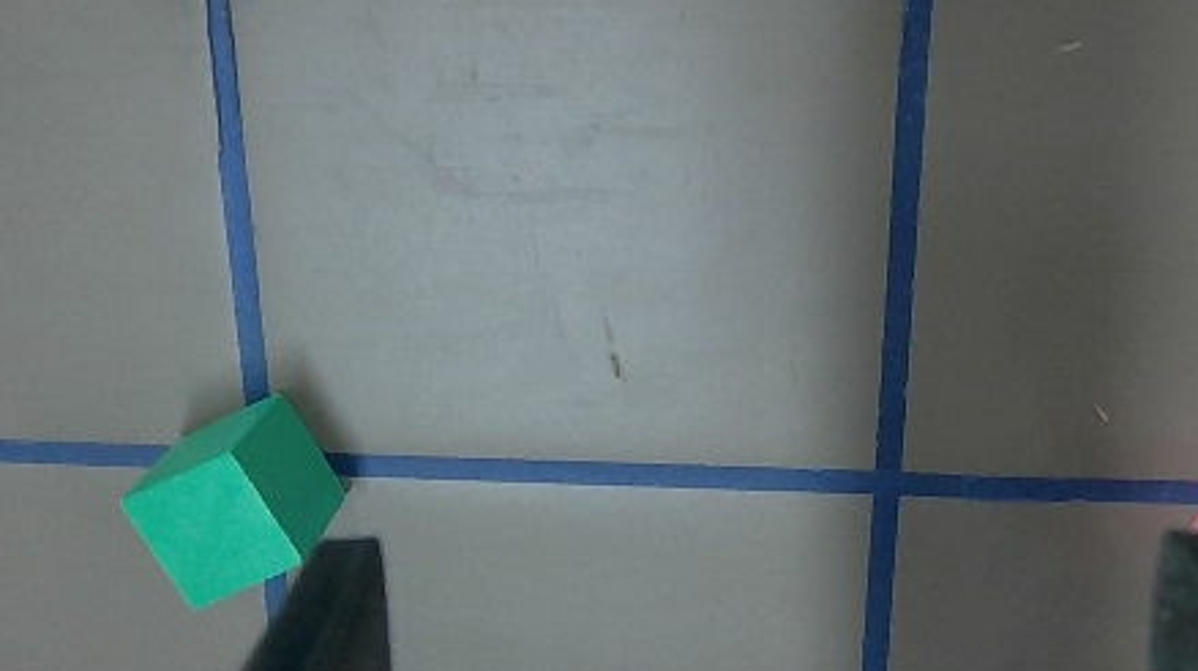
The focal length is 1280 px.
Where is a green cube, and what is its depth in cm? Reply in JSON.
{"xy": [238, 497], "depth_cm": 44.0}
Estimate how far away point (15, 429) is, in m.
0.497
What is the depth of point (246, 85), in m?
0.449
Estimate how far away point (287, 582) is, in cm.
51.0
